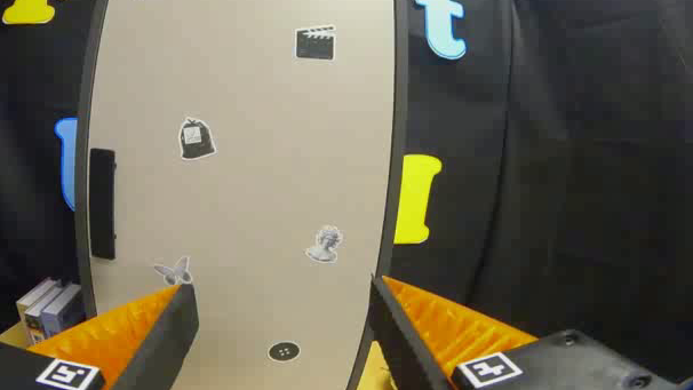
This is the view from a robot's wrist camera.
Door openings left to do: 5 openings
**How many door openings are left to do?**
5 openings

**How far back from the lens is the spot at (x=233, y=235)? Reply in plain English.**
The distance from the camera to the spot at (x=233, y=235) comes out to 0.401 m.

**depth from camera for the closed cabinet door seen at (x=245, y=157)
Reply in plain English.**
Measured from the camera, the closed cabinet door seen at (x=245, y=157) is 0.386 m away.

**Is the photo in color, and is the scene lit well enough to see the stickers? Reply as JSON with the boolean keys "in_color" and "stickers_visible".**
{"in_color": true, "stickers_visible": true}

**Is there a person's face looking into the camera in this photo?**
No, there is no person looking into the camera.

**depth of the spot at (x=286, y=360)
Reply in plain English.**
The image puts the spot at (x=286, y=360) at a depth of 0.453 m.

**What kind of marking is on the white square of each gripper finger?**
Each white square has a black, blocky, code-like marking on it.

